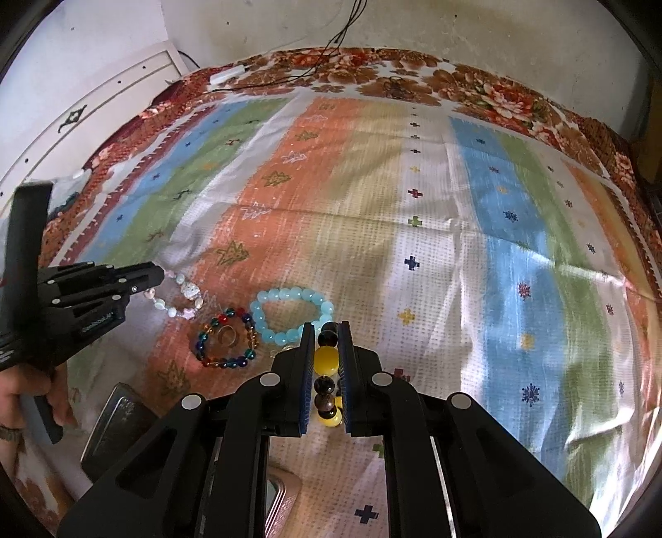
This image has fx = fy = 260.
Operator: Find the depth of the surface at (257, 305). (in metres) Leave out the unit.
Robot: 0.231
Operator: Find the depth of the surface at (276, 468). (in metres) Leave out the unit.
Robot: 0.150
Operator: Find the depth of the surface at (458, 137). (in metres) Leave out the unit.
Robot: 0.406
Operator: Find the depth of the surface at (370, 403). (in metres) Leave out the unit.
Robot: 0.072
